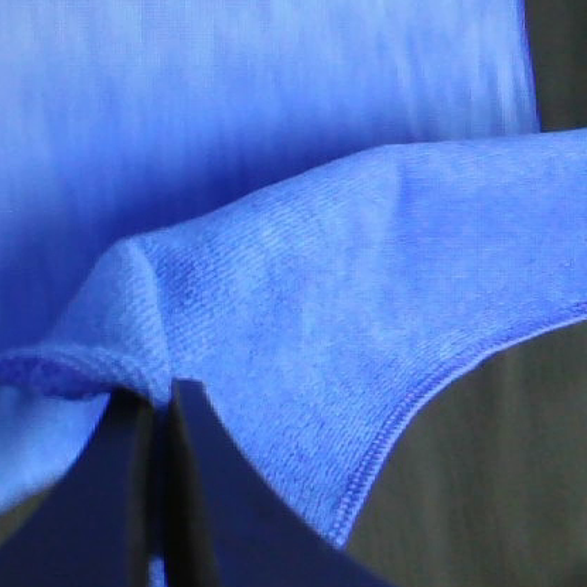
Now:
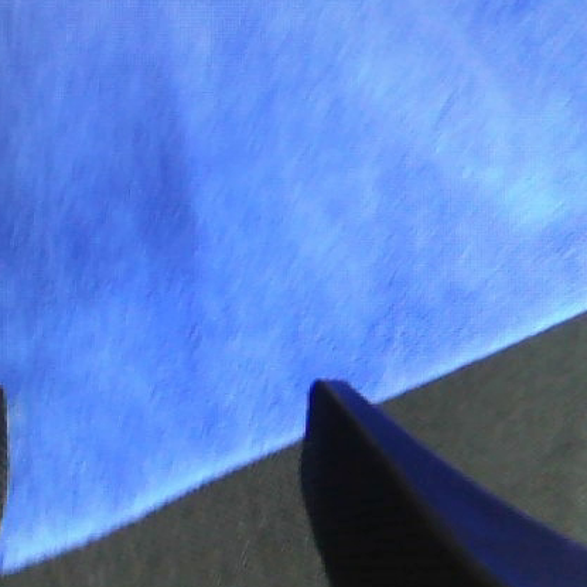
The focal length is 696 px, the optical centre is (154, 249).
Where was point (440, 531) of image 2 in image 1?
on the gripper
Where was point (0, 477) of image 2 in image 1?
on the gripper
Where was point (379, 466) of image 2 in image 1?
on the gripper
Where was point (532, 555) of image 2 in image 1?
on the gripper
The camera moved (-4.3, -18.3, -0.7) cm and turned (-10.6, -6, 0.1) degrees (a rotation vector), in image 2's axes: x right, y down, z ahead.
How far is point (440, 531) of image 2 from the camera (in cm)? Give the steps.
In image 1: it moves with the camera, so can't triangulate
Depth ≈ 7.5 cm
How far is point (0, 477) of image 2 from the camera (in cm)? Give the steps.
In image 1: it moves with the camera, so can't triangulate
Depth ≈ 11.5 cm
